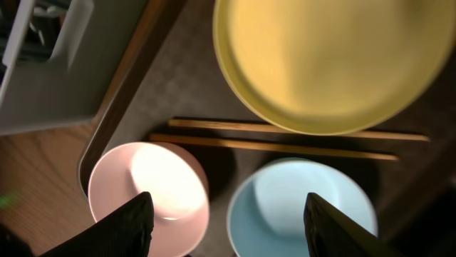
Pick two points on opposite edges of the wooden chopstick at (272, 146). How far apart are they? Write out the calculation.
Physical span ≈ 24.6 cm
Opposite edges: (150, 136), (397, 158)
Span in the image = √((397 − 150)² + (158 − 136)²) = 248 px
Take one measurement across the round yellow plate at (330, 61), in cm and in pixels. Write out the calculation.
Physical span ≈ 17.6 cm
Opposite edges: (221, 67), (441, 67)
Span in the image = 441 − 221 = 220 px
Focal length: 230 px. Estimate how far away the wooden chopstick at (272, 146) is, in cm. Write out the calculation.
Depth = focal length × physical span / span in the image = 230 × 24.6 / 248 = 22.8 cm
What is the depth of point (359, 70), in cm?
20.5
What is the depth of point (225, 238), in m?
0.260
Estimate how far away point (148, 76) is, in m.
0.240
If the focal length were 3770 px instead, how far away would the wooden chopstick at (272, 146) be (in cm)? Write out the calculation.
Depth = focal length × physical span / span in the image = 3770 × 24.6 / 248 = 374.0 cm
